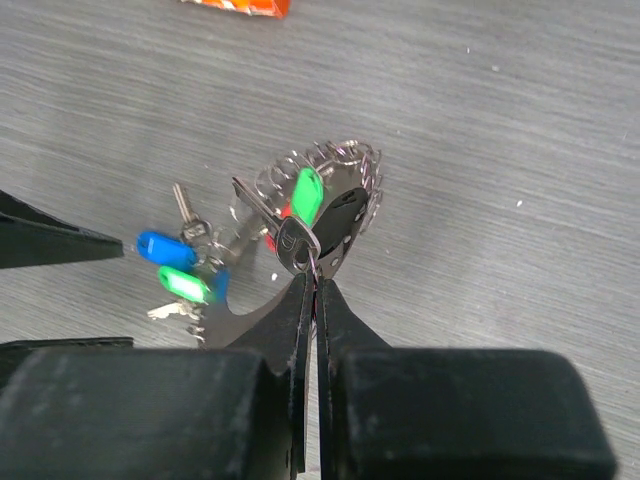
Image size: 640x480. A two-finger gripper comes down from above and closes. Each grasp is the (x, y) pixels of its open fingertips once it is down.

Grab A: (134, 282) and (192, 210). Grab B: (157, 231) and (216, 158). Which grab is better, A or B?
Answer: A

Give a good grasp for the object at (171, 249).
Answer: [[133, 271], [239, 280]]

